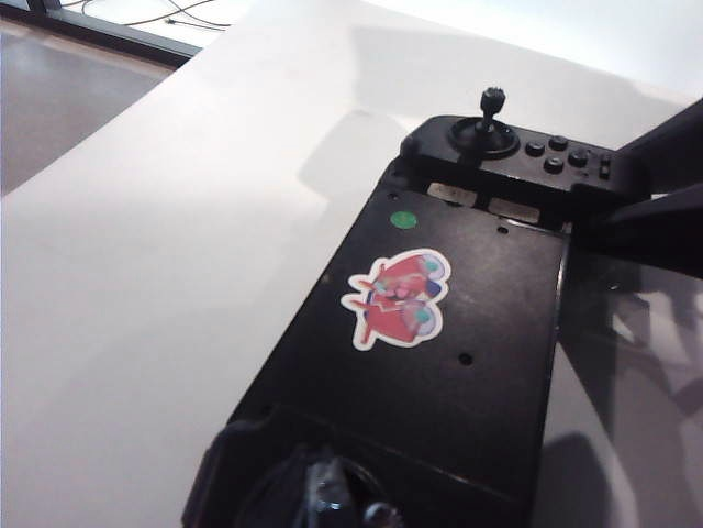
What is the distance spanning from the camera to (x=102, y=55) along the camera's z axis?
1666 millimetres

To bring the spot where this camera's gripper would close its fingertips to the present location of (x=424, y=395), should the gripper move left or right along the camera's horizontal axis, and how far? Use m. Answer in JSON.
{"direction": "right", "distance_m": 0.027}

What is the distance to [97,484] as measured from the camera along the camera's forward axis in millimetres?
142

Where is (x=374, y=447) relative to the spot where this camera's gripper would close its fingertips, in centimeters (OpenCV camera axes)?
(1.3, 0.8, 3.1)

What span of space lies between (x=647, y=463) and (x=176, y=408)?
15.6cm

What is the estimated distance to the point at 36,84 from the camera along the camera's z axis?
1.51m

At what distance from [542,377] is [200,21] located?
1992 mm

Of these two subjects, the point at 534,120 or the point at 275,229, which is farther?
the point at 534,120

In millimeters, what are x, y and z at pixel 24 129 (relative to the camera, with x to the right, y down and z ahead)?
(-911, -368, 1354)

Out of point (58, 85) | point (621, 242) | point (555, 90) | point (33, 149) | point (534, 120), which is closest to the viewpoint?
point (621, 242)

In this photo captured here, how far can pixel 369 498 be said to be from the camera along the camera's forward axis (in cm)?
11.1

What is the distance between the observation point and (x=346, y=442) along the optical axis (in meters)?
0.12

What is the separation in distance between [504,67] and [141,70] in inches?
62.42

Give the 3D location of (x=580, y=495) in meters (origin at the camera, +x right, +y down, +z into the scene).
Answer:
(0.069, 0.072, 0.157)

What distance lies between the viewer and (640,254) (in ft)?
0.64

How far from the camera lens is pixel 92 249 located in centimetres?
20.0

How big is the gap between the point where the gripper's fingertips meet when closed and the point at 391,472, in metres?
0.03

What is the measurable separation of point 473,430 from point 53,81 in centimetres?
180.1

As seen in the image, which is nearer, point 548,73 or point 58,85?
point 548,73

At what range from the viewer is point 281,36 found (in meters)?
0.35

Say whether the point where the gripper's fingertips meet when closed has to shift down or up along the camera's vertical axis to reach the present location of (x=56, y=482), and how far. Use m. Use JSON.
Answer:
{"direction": "down", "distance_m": 0.023}

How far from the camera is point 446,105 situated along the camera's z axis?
314mm

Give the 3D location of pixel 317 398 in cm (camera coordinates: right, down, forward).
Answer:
(-1.2, 3.6, 13.5)

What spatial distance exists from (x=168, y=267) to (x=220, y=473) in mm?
107

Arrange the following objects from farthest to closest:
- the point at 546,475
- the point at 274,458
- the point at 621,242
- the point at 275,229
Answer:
the point at 275,229, the point at 621,242, the point at 546,475, the point at 274,458

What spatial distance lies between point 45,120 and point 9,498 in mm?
1551

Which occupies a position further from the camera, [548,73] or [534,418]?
[548,73]
